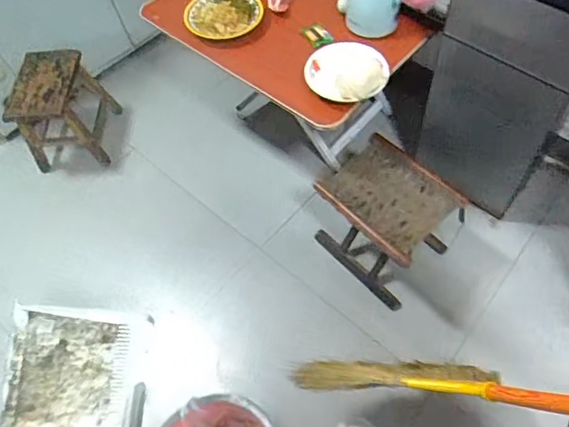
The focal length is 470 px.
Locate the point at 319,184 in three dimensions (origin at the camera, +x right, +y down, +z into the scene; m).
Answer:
(0.090, -0.073, 1.182)

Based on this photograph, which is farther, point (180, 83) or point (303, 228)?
point (180, 83)

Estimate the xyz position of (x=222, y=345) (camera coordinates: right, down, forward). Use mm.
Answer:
(-157, 337, 1289)

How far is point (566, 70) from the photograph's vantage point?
1.17 m

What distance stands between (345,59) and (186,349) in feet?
2.71

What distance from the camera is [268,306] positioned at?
4.347 ft

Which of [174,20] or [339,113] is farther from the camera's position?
[174,20]

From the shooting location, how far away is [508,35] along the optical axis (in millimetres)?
1113

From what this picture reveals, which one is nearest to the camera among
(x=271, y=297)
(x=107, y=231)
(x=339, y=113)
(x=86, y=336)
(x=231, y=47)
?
(x=86, y=336)

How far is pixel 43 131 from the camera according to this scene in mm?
1494

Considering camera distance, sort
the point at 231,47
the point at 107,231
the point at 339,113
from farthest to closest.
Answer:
1. the point at 107,231
2. the point at 231,47
3. the point at 339,113

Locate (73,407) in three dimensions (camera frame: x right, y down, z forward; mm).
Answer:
(-363, 334, 904)

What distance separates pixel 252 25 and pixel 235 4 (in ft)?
0.29

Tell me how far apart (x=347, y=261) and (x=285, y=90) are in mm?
515

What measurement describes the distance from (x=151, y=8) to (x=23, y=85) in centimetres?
48.6

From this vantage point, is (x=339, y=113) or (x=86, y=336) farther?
(x=339, y=113)

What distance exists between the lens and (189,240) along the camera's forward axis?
143.5 cm

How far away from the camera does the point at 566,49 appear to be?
1109 mm

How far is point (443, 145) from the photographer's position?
1.51 metres

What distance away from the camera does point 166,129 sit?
161.8 centimetres

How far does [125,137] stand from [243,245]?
0.59 metres

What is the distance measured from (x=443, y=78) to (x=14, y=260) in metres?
1.33

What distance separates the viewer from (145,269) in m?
1.39
